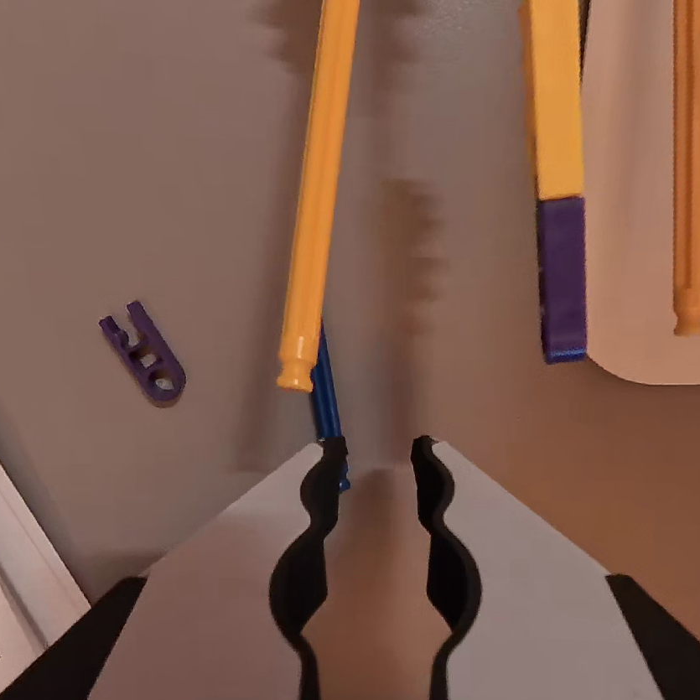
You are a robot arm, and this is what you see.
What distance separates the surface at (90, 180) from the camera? Around 6.6 inches.
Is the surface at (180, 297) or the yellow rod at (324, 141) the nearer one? The yellow rod at (324, 141).
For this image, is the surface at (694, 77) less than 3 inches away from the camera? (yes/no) No.
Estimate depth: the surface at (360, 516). Around 7.3 inches.
